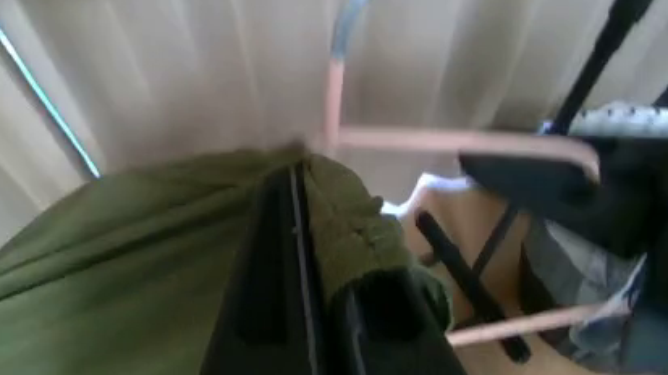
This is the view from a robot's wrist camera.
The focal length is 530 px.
Question: Report the depth value at point (476, 233).
Answer: 1.311 m

Question: What's the camera's distance to point (549, 290)?
Answer: 1.047 m

Question: Quick one: depth of point (16, 183)?
Answer: 0.746 m

Question: If I'm looking through this camera, how far away is point (453, 249)?
Answer: 1.267 m

